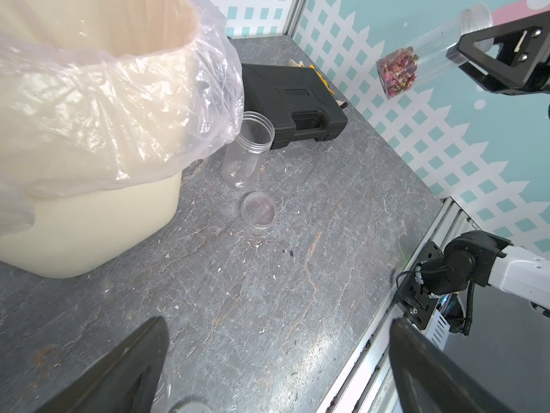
Prompt: Depth to point 331,38, please. Measure in metres. Answer in JSON.
Response: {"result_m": 0.722}

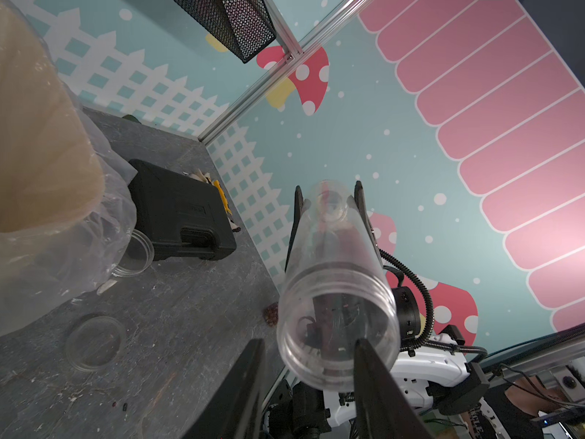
Prompt: Depth to point 308,371, please. Measure in metres. Answer in JSON.
Response: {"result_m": 0.102}

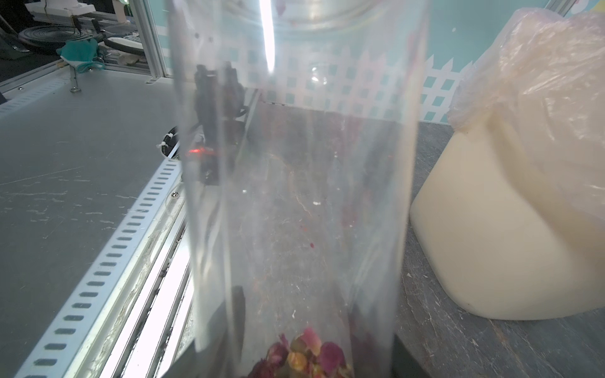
Prompt: Depth to point 155,78, please. Measure in metres. Answer in JSON.
Response: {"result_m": 0.615}

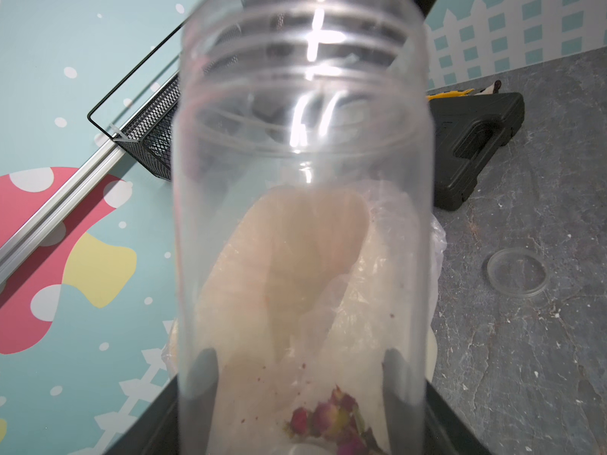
Prompt: Depth to point 105,93, please. Measure in metres. Answer in JSON.
Response: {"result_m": 0.426}

